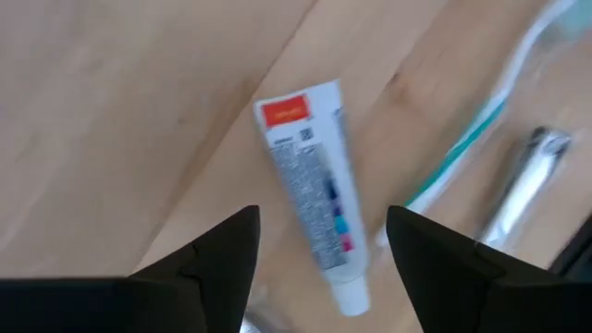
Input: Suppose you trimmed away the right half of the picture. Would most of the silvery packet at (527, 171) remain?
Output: No.
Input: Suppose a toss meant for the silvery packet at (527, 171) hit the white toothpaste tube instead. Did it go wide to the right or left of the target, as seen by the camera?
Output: Left.
